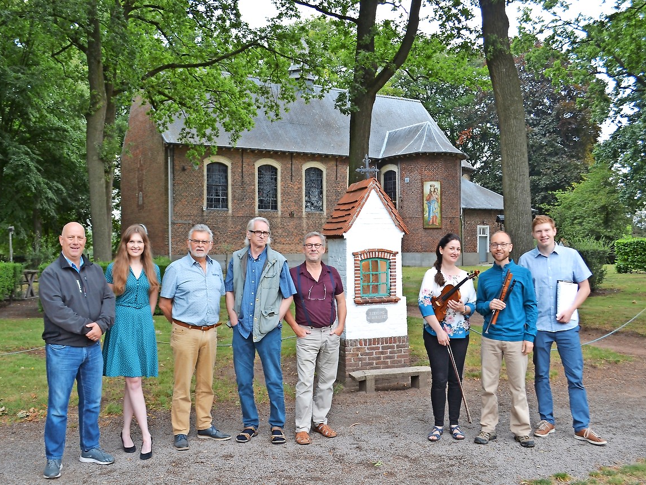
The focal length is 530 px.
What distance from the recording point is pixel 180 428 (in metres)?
4.83

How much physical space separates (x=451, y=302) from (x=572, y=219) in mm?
27664

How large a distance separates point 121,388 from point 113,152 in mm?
10646

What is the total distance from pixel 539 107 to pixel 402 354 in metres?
36.0

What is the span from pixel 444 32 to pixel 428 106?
2920 cm

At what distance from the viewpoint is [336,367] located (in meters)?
5.27

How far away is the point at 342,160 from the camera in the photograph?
90.3ft

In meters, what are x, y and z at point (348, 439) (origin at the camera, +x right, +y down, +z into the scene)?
(0.24, 1.87, 5.07)

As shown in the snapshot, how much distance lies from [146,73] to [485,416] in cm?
1556

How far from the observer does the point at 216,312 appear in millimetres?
4936

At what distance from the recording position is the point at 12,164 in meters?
20.1

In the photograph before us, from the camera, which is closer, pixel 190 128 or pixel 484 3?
pixel 484 3

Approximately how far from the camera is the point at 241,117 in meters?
18.4

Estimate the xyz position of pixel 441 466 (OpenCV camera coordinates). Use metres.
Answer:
(0.97, 1.85, 4.41)

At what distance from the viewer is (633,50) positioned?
1378cm

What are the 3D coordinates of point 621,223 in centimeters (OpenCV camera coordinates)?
(1600, -101, 2897)

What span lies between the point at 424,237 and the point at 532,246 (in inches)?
724

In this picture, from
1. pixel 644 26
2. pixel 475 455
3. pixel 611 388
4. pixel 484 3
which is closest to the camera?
pixel 475 455

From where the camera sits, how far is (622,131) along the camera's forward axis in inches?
860

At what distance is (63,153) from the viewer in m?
23.7

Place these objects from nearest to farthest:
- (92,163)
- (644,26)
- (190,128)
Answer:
1. (644,26)
2. (92,163)
3. (190,128)

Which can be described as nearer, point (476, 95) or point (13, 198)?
point (13, 198)

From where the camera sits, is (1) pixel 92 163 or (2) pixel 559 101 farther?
(2) pixel 559 101
